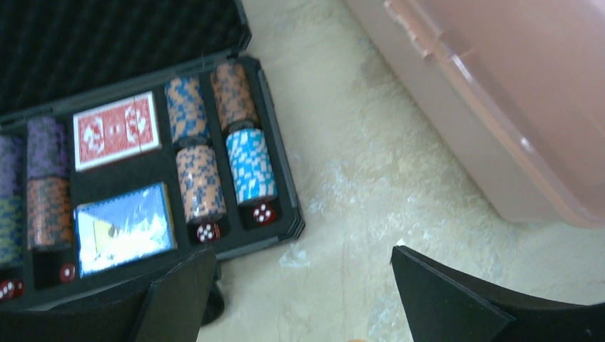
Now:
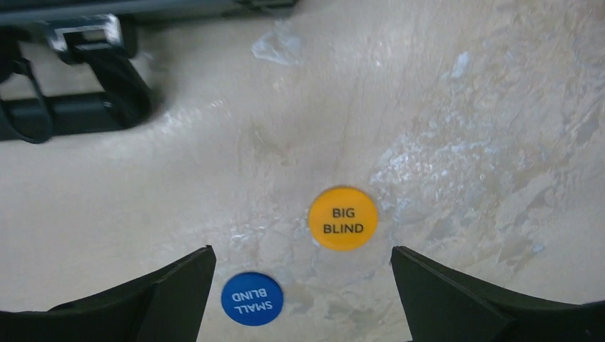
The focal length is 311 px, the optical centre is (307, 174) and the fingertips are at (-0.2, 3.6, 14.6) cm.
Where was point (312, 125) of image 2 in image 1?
[321, 300]
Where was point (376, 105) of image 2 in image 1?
[358, 280]
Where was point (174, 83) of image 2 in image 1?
[236, 290]
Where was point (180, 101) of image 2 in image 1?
[239, 300]
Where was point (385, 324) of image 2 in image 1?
out of view
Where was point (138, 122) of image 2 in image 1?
[216, 318]
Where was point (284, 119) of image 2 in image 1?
[304, 300]
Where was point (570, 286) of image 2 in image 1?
out of view
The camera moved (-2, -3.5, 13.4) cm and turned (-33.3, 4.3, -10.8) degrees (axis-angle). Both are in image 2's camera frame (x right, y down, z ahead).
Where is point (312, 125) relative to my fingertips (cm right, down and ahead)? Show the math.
In image 1: (321, 300)
Lens distortion: small
With the camera's turn undone = (321, 300) rotated by (33.3, -4.3, 10.8) degrees = (291, 111)
Disparity in x = 291 − 312 = -21 px
Pixels from centre = 291 − 307 = -16 px
Depth = (focal length × move right − pixels from centre × move ahead) ÷ disparity = (311 × (-2) − (-16) × 13.4) ÷ (-21) = (-622 − (-214.4)) ÷ (-21) = -407.6 ÷ (-21) = 19.4 cm
Right of the camera = (x − centre x) × depth ÷ focal length = (312 − 307) × 19.4 ÷ 311 = 0.3 cm
Down from the camera = (y − centre y) × depth ÷ focal length = (125 − 174) × 19.4 ÷ 311 = -3.1 cm
From the fingertips = (right, down, depth) − fingertips = (0.3, -3.1, 19.4) − (-0.2, 3.6, 14.6) = (0.5, -6.7, 4.8) cm
Between the fingers? no
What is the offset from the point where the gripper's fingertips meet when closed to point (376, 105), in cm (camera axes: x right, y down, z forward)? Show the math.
In image 1: (358, 280)
Lens distortion: small
With the camera's turn undone = (358, 280) rotated by (33.3, -4.3, 10.8) degrees = (330, 100)
Disparity in x = 330 − 376 = -46 px
Pixels from centre = 330 − 307 = 23 px
Depth = (focal length × move right − pixels from centre × move ahead) ÷ disparity = (311 × (-2) − 23 × 13.4) ÷ (-46) = (-622 − 308.2) ÷ (-46) = -930.2 ÷ (-46) = 20.2 cm
Right of the camera = (x − centre x) × depth ÷ focal length = (376 − 307) × 20.2 ÷ 311 = 4.5 cm
Down from the camera = (y − centre y) × depth ÷ focal length = (105 − 174) × 20.2 ÷ 311 = -4.5 cm
From the fingertips = (right, down, depth) − fingertips = (4.5, -4.5, 20.2) − (-0.2, 3.6, 14.6) = (4.7, -8.1, 5.6) cm
Between the fingers? no
